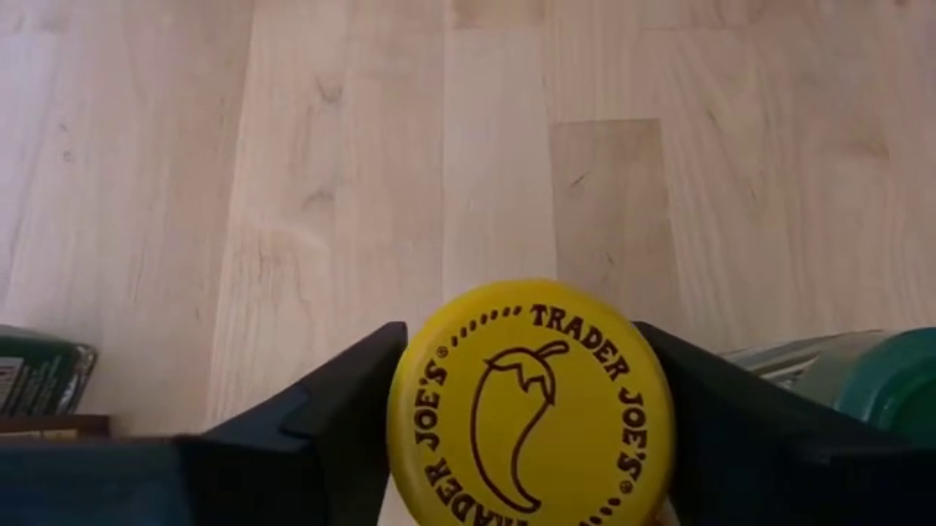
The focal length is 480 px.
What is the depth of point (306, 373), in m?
0.187
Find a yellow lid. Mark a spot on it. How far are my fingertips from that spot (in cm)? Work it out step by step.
Where the fingertips would meet: pixel (515, 351), depth ≈ 11.0 cm
Yellow lid: pixel (531, 422), depth ≈ 7.7 cm
Ahead = object depth - fingertip depth = 7.7 - 11.0 = -3.3 cm
Right of the fingertips ≈ 0.0 cm
Down from the fingertips ≈ 0.6 cm
Total distance = √(ahead² + right² + down²) = √((-3.3)² + 0.0² + 0.6²) = 3.4 cm
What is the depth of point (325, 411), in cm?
6.5
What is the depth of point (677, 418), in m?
0.081
